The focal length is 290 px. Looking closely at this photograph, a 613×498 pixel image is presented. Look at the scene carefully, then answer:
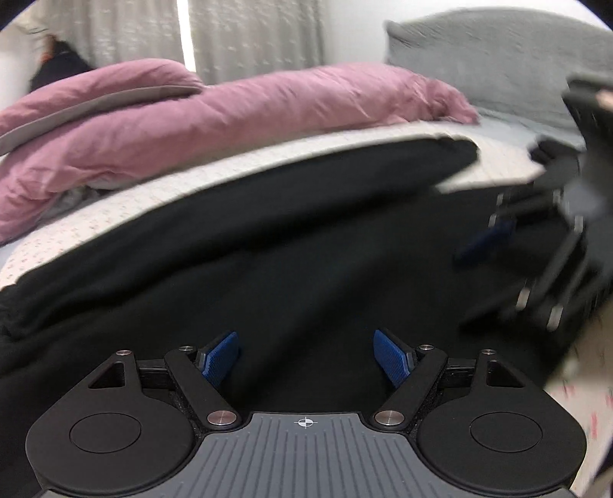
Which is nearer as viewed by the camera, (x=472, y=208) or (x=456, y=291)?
(x=456, y=291)

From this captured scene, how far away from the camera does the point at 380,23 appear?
4.748 ft

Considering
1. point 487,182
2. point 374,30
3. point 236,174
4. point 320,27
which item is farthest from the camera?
point 320,27

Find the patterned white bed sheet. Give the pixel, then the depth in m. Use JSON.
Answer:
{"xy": [161, 191], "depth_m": 0.425}

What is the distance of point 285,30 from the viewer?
5.877ft

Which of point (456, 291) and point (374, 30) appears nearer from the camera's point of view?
point (456, 291)

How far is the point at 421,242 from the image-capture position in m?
0.212

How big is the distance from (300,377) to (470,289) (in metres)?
0.127

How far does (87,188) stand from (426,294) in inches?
26.36

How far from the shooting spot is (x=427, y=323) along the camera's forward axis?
0.153 meters

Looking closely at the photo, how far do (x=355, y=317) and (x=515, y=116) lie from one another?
132.2 cm

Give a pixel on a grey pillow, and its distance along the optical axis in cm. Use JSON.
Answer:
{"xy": [498, 57], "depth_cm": 84.1}

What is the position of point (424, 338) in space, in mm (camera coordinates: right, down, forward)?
(64, 41, 144)

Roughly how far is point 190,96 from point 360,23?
192.8cm

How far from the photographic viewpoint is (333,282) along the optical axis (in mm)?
175

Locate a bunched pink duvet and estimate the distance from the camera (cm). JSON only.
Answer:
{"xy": [215, 111], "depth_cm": 52.3}

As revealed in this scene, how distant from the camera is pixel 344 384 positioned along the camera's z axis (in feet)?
0.412

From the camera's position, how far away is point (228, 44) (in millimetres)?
1699

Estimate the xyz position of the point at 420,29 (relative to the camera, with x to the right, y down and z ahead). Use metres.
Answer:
(0.652, -1.363, 1.148)

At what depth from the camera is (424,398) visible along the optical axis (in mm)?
67
